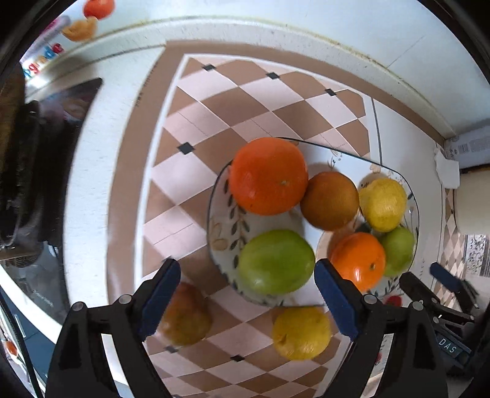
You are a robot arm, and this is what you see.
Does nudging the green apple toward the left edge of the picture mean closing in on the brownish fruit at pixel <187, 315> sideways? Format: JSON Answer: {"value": "yes"}
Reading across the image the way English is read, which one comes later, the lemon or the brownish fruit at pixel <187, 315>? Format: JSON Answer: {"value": "the lemon"}
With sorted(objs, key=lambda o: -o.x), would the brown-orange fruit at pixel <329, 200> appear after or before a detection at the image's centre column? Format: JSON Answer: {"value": "before"}
